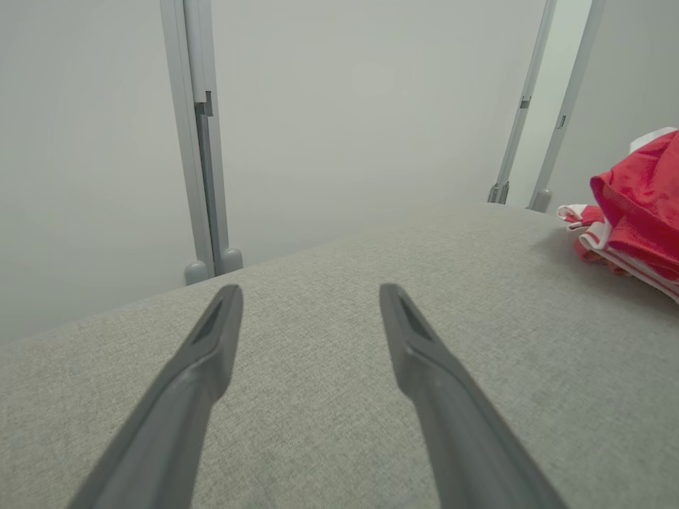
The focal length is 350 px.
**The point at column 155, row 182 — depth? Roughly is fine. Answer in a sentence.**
Relative to the camera, the point at column 155, row 182 sits at a depth of 50 cm.

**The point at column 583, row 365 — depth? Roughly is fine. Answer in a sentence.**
Relative to the camera, the point at column 583, row 365 sits at a depth of 23 cm.

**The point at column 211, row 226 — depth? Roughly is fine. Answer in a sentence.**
Relative to the camera, the point at column 211, row 226 sits at a depth of 61 cm.

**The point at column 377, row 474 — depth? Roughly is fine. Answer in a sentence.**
Relative to the camera, the point at column 377, row 474 sits at a depth of 15 cm.

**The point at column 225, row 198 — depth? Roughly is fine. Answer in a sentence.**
Relative to the camera, the point at column 225, row 198 sits at a depth of 60 cm.

